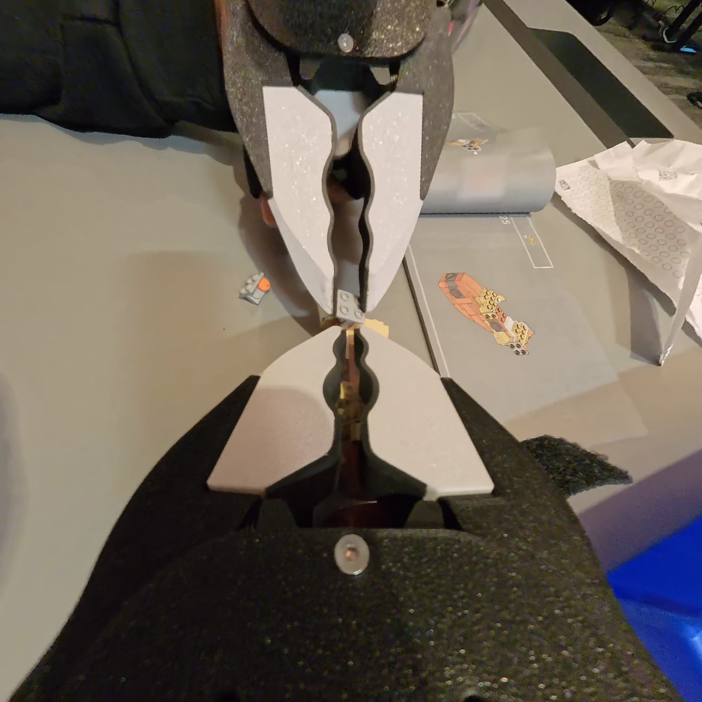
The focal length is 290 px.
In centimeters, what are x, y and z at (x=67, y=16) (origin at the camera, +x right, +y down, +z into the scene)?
(-16.1, -19.0, 16.7)

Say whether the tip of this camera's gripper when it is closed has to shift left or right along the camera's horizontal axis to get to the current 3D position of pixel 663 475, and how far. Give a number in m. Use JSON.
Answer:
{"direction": "right", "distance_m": 0.188}

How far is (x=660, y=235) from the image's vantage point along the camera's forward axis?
0.236 m

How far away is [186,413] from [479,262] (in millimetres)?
218

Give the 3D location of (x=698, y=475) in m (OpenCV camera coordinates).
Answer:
(0.213, 0.076, 0.181)

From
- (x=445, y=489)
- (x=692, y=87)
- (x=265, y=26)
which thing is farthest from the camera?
(x=692, y=87)

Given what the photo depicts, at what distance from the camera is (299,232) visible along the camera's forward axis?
0.127 m

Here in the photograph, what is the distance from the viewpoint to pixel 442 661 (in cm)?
3.9

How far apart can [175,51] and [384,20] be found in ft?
0.478

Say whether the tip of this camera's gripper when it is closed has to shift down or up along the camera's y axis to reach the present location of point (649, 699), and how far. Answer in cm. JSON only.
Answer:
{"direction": "down", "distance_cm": 5.6}

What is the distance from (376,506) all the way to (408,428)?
8.8 centimetres

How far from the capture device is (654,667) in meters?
0.042

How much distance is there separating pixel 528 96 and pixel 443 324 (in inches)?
14.04

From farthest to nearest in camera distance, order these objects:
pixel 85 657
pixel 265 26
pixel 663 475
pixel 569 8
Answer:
pixel 569 8 → pixel 663 475 → pixel 265 26 → pixel 85 657

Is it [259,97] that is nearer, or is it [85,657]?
[85,657]

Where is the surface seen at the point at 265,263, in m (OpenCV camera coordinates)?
(-0.056, -0.058, 0.195)

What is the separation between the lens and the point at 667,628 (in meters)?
0.104

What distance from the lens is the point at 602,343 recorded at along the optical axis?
211 millimetres

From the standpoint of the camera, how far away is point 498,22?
42.5 centimetres

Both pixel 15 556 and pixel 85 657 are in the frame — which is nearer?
pixel 85 657

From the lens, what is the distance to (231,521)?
0.189 feet

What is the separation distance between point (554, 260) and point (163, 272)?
286 millimetres

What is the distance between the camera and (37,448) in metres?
0.135

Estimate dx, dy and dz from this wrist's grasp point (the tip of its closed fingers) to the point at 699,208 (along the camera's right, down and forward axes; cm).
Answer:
(24.2, -8.9, 6.0)

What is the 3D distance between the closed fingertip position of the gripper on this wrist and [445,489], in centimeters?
9.2

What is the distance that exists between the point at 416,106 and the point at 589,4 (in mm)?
2953

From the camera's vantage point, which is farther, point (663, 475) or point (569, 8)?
point (569, 8)
